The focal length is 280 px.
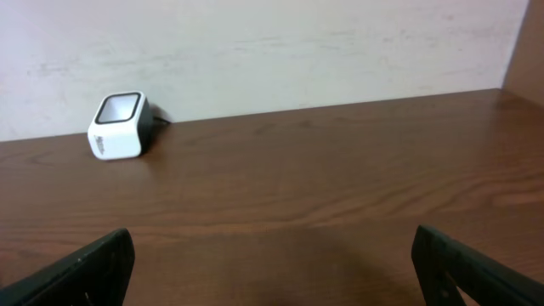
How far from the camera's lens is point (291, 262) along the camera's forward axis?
274 millimetres

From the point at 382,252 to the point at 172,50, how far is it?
1.605 feet

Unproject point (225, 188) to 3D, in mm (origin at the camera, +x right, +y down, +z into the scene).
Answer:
(-62, 51, 388)

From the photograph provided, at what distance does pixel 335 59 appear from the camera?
1.814 feet

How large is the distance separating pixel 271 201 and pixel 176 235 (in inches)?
4.75

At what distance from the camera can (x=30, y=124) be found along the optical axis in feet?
1.916

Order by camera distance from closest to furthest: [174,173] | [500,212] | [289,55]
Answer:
[500,212] → [174,173] → [289,55]

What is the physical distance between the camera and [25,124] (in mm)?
584

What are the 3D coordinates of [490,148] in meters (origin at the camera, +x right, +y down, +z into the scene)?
(0.335, -0.005, 0.415)

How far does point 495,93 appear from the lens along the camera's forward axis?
1.920 ft

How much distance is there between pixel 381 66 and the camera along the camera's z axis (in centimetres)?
56.7

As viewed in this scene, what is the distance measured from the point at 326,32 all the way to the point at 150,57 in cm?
34.2

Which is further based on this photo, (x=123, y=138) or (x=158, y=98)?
(x=158, y=98)

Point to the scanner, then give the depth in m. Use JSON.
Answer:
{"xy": [119, 126], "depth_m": 0.464}

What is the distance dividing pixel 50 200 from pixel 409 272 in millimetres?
478

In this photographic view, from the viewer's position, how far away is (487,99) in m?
0.564

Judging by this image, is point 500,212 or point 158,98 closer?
point 500,212

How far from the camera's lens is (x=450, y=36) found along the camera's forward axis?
21.50 inches
